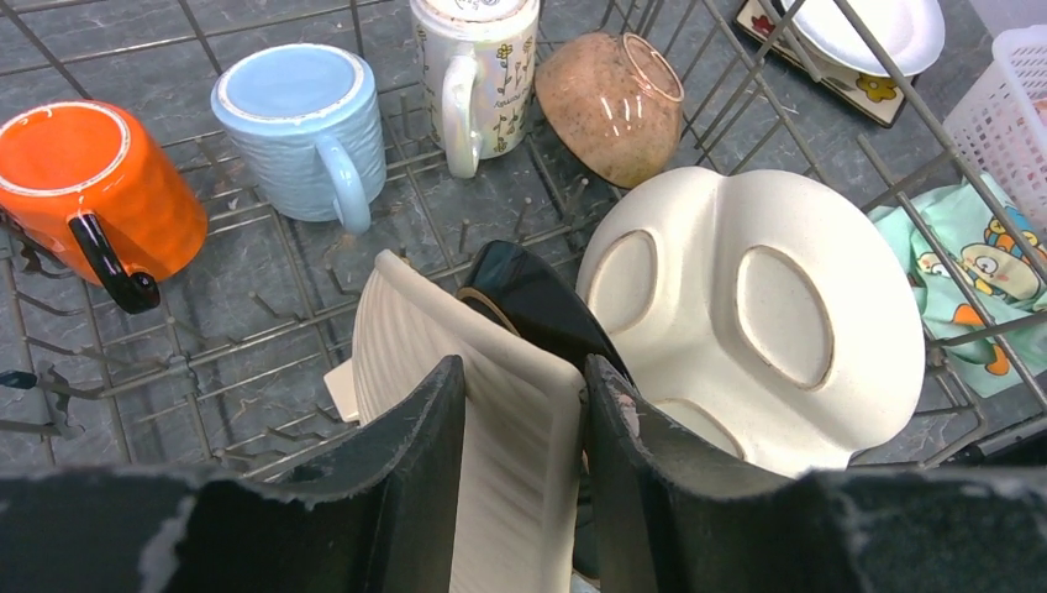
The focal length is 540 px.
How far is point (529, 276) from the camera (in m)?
0.241
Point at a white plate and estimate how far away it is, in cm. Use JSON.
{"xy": [830, 30], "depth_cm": 58.7}
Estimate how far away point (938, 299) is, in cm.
48.1
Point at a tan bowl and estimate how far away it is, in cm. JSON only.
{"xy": [609, 89], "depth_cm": 37.0}
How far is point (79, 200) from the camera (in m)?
0.284
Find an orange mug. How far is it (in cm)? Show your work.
Position in the image: (96, 197)
Opposite edges: (52, 251), (145, 131)
Size in pixels = sqrt((145 - 52)^2 + (251 - 131)^2) = 152 px
Physical size ≈ 8.8 cm
Depth = focal length * physical size / size in pixels = 540 * 8.8 / 152 = 31.3 cm
